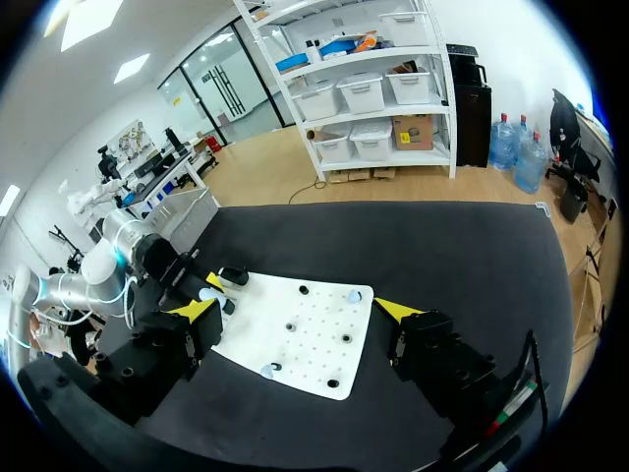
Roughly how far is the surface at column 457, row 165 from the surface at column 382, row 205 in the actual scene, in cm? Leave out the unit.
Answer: 157.6
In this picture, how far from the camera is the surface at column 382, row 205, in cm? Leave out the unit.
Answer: 36.7
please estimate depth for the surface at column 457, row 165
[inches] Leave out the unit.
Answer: 52.2
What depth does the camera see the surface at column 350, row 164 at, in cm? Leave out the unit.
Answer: 159.6
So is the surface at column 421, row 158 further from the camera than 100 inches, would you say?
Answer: nope
